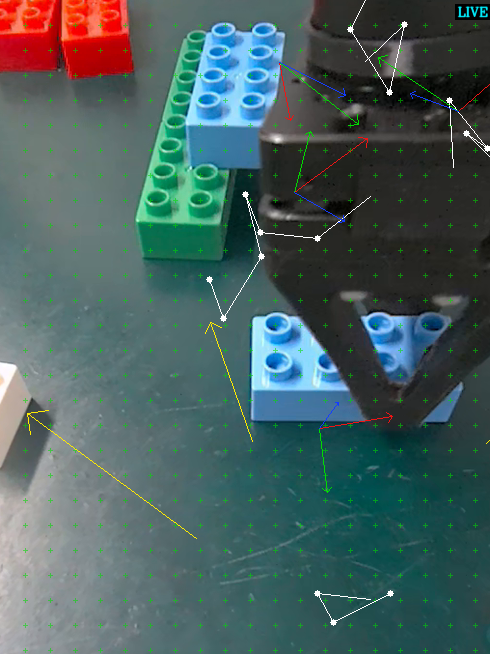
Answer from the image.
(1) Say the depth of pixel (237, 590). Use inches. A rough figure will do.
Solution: 8 in
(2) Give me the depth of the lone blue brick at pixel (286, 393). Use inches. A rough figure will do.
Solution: 9 in
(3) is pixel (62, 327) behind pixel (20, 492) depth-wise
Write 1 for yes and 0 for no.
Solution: 1
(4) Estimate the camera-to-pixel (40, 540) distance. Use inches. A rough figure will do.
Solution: 8 in
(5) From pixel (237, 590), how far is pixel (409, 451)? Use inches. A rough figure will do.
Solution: 3 in
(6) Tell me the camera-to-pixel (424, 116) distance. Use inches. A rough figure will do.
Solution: 6 in
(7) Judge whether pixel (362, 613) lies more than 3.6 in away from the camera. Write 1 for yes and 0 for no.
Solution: 1
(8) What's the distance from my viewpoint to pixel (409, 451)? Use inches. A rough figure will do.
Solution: 9 in
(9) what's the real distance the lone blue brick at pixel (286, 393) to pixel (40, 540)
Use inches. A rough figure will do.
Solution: 4 in
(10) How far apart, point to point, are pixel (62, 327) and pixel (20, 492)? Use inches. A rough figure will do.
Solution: 3 in
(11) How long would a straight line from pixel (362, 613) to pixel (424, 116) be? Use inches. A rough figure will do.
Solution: 5 in
